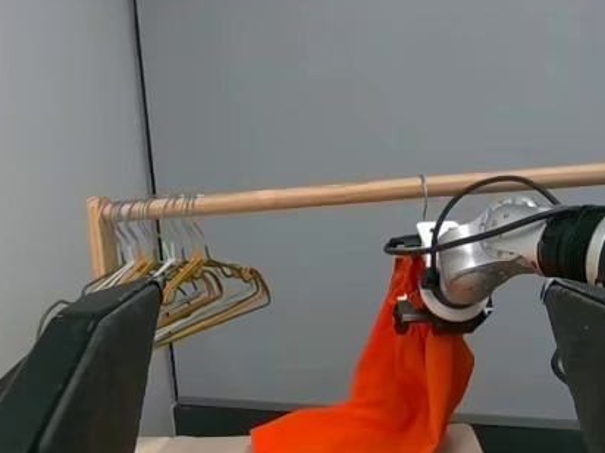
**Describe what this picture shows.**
A robot arm is holding orange cloth below a wooden rail, with a bunch of hangers on the rail to the left and dark gripper parts at the edges of the view.

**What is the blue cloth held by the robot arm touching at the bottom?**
The cloth is orange, not blue, and its lower part rests on a pale beige surface.

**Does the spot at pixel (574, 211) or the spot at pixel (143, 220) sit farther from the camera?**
spot at pixel (143, 220)

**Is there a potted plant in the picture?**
No, there is no potted plant in view.

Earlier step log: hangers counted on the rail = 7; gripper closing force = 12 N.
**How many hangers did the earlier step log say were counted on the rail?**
The log said 7 hangers were counted.

